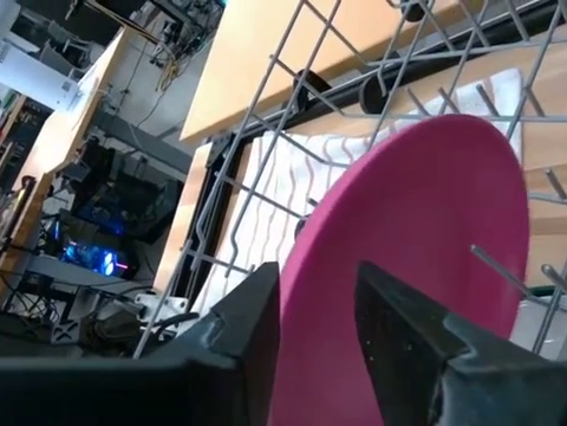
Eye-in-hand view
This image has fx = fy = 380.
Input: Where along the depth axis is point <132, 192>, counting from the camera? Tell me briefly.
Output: Point <132, 192> sits 2.47 m from the camera.
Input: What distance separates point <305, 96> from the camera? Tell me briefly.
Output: Point <305, 96> has a depth from the camera of 0.57 m.
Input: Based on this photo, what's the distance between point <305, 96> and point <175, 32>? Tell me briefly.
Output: The direct distance between point <305, 96> and point <175, 32> works out to 3.74 m.
